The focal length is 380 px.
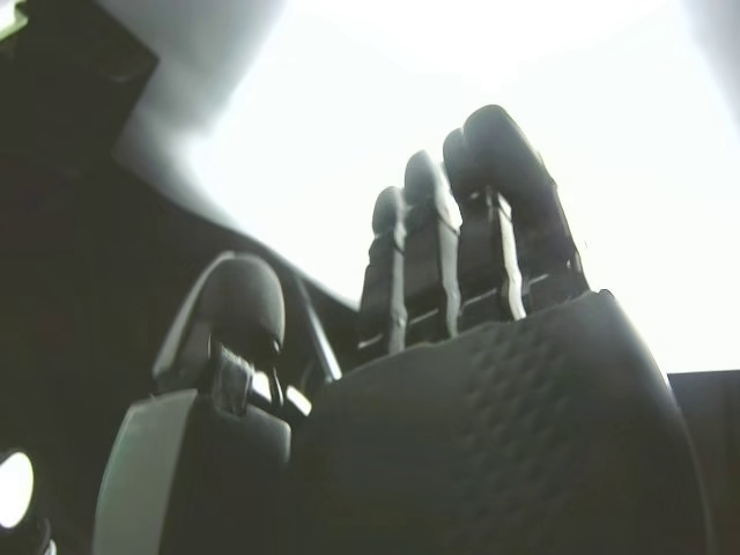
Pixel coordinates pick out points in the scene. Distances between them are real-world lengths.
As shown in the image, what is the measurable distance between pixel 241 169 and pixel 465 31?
0.36 m

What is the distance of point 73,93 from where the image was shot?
43.5 cm

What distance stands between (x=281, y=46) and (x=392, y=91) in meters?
0.12

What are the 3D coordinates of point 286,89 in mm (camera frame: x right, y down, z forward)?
(-121, -228, 421)

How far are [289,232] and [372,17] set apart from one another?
36.3cm

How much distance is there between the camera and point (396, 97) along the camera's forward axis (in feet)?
1.28

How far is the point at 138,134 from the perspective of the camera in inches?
21.53

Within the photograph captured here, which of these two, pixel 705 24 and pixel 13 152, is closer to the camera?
pixel 705 24

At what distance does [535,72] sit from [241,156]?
38.4cm

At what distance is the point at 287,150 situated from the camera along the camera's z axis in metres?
0.49

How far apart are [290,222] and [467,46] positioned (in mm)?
374

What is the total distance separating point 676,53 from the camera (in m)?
0.28

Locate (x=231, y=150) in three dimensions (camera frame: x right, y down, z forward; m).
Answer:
(-0.223, -0.196, 0.517)

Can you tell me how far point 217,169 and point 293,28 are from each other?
0.26 metres

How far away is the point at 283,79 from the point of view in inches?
16.17

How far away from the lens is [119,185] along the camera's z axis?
618 millimetres

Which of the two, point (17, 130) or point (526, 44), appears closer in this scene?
point (526, 44)

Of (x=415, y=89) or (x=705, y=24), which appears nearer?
(x=705, y=24)

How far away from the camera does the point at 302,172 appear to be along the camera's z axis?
0.51m

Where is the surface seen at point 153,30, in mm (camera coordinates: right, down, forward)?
(-265, -290, 408)

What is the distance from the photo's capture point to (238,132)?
1.600 feet
